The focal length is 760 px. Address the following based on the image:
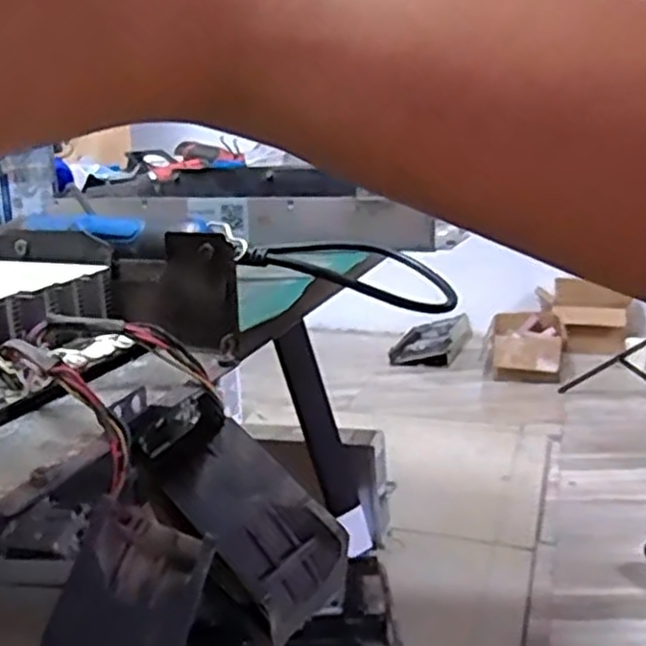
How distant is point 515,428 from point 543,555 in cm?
63.1

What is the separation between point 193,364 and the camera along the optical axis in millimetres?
292

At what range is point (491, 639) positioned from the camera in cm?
130.8

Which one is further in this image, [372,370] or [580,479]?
[372,370]

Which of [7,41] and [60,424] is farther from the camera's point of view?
[60,424]

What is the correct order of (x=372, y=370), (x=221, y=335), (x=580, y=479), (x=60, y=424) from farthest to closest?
(x=372, y=370) → (x=580, y=479) → (x=221, y=335) → (x=60, y=424)

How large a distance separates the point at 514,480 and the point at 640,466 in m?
0.310

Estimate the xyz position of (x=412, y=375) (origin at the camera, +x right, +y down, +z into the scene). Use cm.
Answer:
(28.6, 17.2, 265.6)

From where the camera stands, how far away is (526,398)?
242.0 centimetres

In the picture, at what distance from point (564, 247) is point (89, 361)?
19.6cm

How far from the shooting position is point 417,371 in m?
2.686

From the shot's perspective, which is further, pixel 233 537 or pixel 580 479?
pixel 580 479

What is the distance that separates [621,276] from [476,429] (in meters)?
2.057

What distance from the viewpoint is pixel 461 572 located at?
4.833ft

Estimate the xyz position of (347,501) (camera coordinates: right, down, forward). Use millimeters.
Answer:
(40, 342, 1514)

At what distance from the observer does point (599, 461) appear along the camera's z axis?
77.82 inches

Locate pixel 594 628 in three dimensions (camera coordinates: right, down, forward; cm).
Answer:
(43.4, 49.6, 134.5)

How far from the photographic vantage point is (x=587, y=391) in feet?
7.957

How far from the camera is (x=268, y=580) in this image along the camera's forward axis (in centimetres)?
26.7

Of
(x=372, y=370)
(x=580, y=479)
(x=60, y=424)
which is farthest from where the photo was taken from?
(x=372, y=370)

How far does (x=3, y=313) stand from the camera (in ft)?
0.952

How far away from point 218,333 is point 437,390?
2.235 metres

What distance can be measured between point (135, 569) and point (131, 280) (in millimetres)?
161
